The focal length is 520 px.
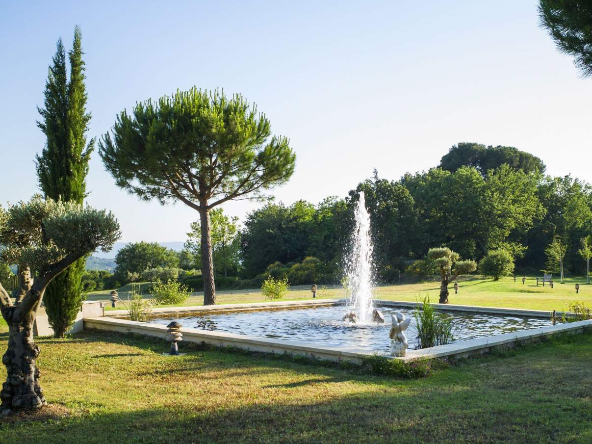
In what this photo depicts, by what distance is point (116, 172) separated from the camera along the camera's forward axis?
19.2 meters

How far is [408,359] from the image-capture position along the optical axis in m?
6.60

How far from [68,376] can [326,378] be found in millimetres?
3316

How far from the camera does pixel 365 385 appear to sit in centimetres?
591

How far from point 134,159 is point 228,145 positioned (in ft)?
10.8

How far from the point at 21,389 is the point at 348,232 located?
120 ft

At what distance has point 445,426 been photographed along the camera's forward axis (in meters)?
4.31

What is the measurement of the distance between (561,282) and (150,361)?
101 ft

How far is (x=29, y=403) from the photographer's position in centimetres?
499

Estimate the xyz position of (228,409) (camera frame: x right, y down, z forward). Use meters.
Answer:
(-0.63, 1.79, 5.01)

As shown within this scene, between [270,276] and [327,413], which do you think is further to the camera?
[270,276]

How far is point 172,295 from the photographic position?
16.5m

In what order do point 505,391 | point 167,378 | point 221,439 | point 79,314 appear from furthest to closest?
point 79,314, point 167,378, point 505,391, point 221,439

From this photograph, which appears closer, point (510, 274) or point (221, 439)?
point (221, 439)

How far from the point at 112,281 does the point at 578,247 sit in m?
39.4

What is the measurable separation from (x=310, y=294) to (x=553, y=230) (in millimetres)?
30283

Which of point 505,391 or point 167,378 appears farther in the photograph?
point 167,378

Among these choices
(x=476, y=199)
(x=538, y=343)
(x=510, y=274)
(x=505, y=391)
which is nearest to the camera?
(x=505, y=391)

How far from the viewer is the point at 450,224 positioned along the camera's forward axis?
41.1m

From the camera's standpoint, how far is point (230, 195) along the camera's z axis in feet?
64.6

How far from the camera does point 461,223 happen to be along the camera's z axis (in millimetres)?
40884

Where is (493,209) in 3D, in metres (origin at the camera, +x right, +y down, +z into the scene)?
(15.59, -1.01, 40.01)

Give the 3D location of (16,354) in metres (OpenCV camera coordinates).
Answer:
(-2.58, 1.24, 5.02)
